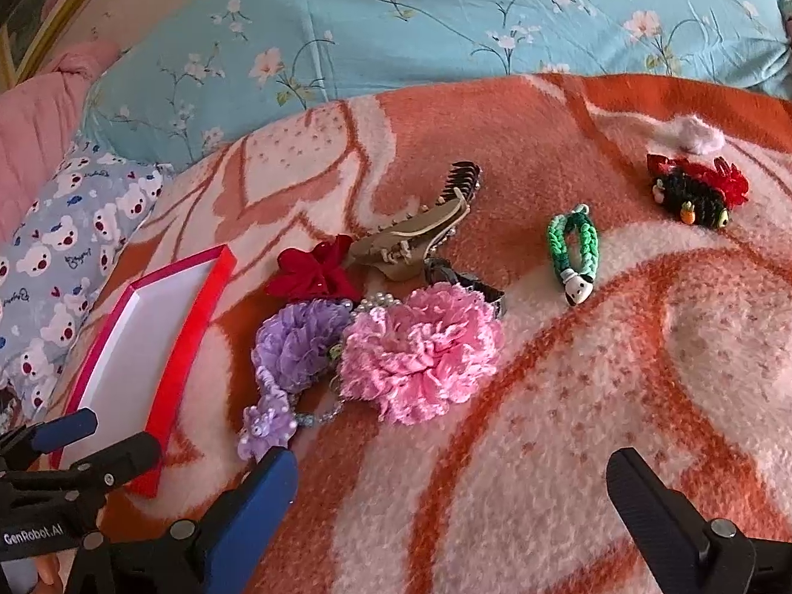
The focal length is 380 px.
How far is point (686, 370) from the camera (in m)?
0.178
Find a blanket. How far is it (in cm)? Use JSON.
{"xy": [459, 562], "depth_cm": 14.4}
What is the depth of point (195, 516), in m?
0.202
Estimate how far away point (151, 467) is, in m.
0.134
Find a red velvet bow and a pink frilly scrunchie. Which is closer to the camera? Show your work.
Red velvet bow: pixel (307, 275), depth ≈ 31.1 cm
Pink frilly scrunchie: pixel (418, 356), depth ≈ 18.6 cm
Comparison: 18.6 < 31.1
Closer: pink frilly scrunchie
